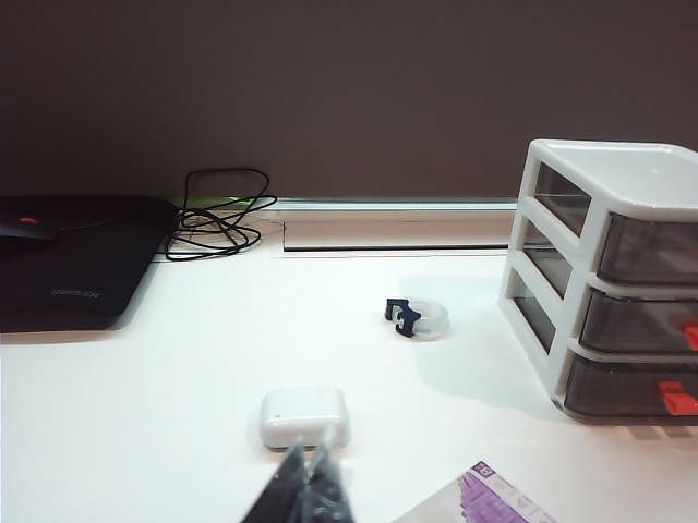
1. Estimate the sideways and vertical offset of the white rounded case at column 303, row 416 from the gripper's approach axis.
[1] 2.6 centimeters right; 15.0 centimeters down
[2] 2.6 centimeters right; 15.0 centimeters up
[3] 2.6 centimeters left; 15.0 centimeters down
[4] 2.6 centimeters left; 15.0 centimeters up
3
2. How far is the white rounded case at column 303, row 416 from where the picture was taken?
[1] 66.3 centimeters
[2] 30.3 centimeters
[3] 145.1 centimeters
2
